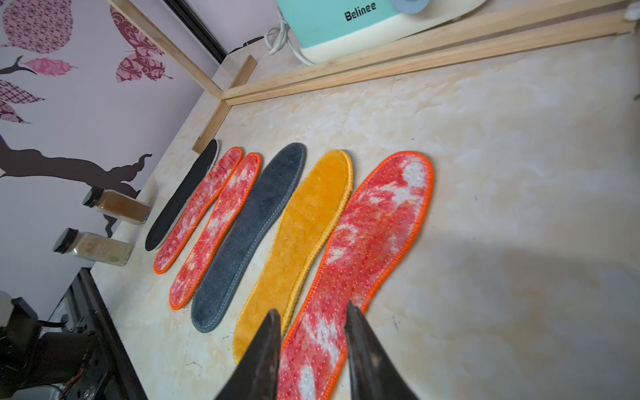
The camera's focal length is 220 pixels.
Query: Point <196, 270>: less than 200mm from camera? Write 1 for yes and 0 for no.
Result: 0
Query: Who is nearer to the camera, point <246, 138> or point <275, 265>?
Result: point <275, 265>
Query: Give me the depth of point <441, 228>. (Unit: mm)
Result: about 188mm
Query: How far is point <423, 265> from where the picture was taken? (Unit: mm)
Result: about 183mm
